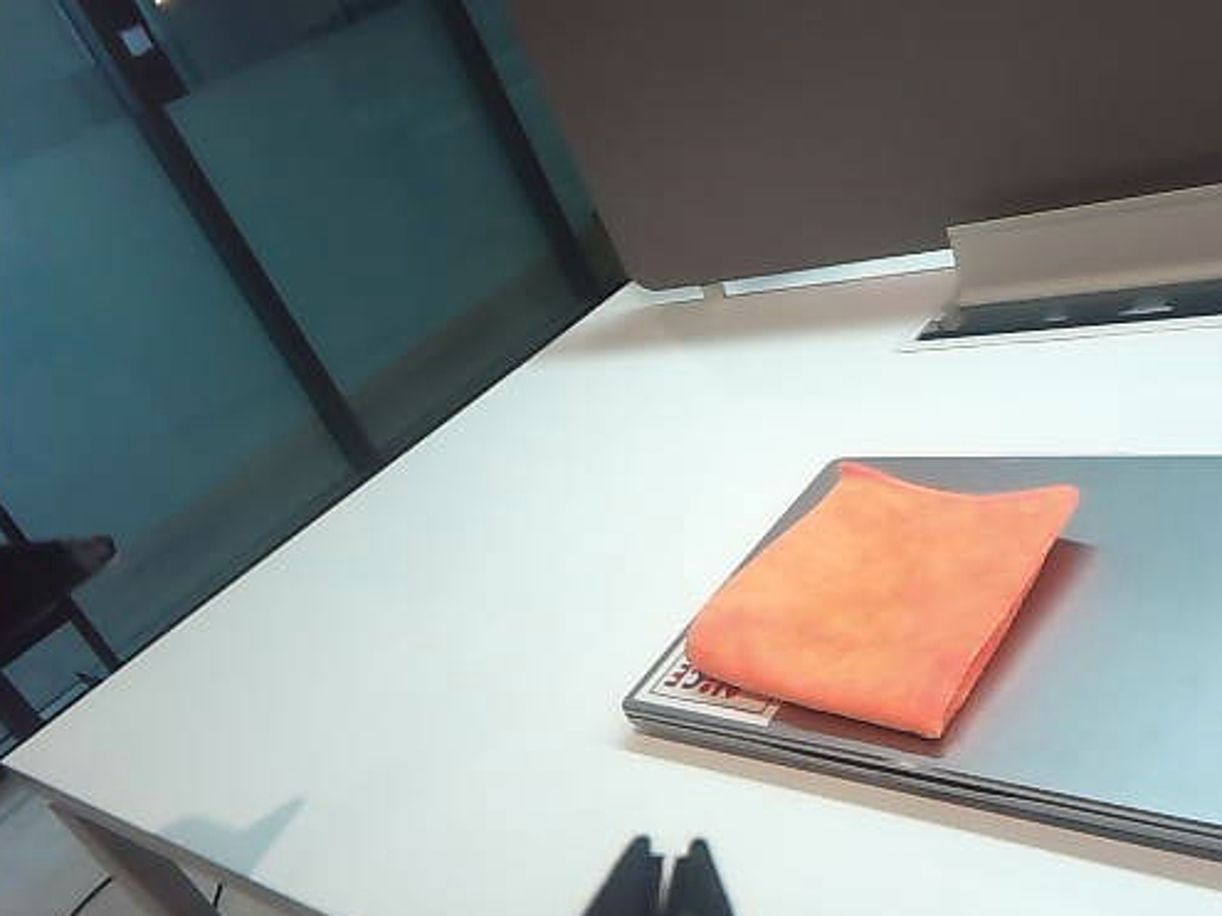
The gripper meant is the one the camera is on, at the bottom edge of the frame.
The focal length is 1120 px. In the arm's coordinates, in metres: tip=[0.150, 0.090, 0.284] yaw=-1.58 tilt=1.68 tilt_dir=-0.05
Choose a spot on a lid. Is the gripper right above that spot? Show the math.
Lid: at (1183, 628)
Spot straight below the gripper: below the image
Error right in the image ≈ 0.100 m
Error up in the image ≈ 0.331 m
Image right, in the arm's axes = (cos(yaw), sin(yaw)) = (cos(-1.58), sin(-1.58)) = (-0.009, -1.000)
Image up, in the arm's axes = (-sin(yaw), cos(yaw)) = (1.000, -0.009)
Move = error right × image right + error up × image up = 0.100 × (-0.009, -1.000) + 0.331 × (1.000, -0.009) = (0.330, -0.103) m
New position = tip + move = (0.150, 0.090) + (0.330, -0.103) = (0.480, -0.013) m
Length of the move = √(0.330² + (-0.103)²) = 0.346 m
Lined up (within 0.02 m)? 0.346 ≥ 0.02, so no
